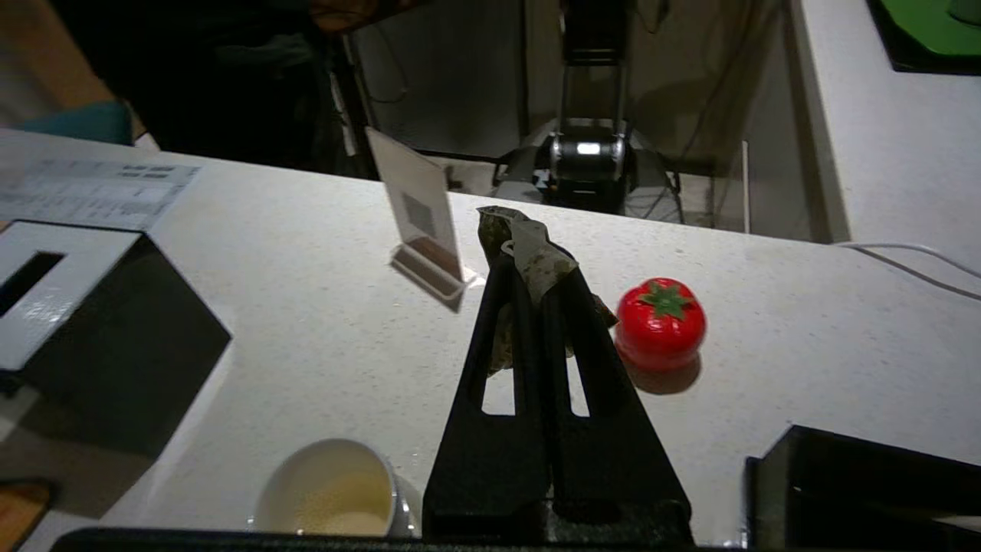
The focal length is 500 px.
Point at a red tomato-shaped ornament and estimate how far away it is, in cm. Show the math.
Pixel: (661, 321)
Opposite edges: (658, 372), (662, 278)
Span in pixels = √((662 - 658)² + (372 - 278)²) = 94 px
Real span ≈ 8.2 cm
Depth = focal length · real span / span in pixels = 500 · 8.2 / 94 = 43.6 cm
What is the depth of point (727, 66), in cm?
148.7
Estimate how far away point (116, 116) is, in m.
1.31
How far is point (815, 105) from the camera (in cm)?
70.1
